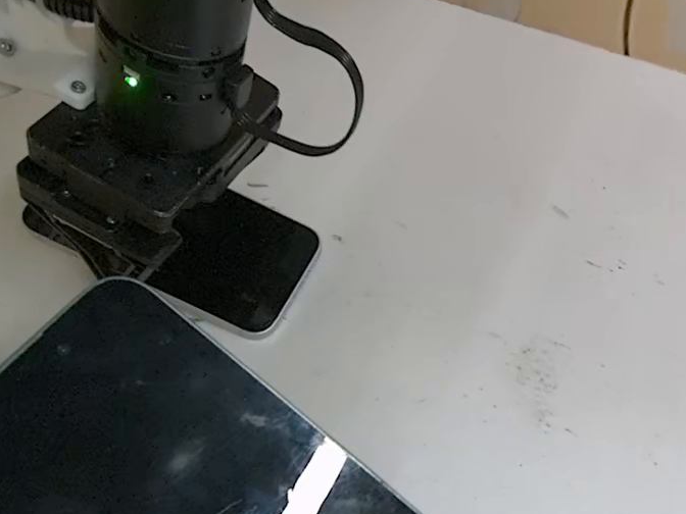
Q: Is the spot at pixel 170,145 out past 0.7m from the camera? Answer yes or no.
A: No
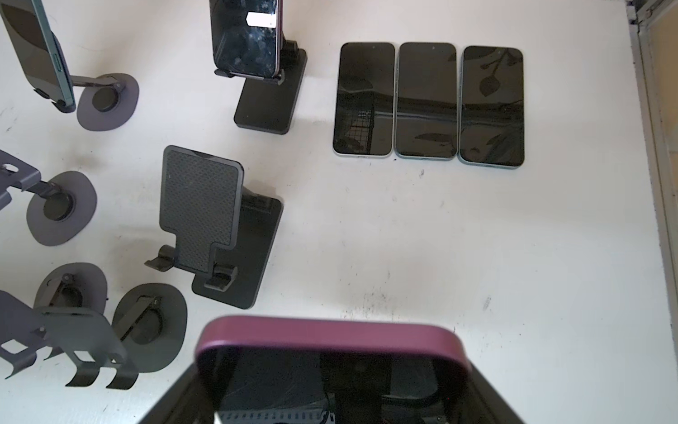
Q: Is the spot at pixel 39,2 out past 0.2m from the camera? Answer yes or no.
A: Yes
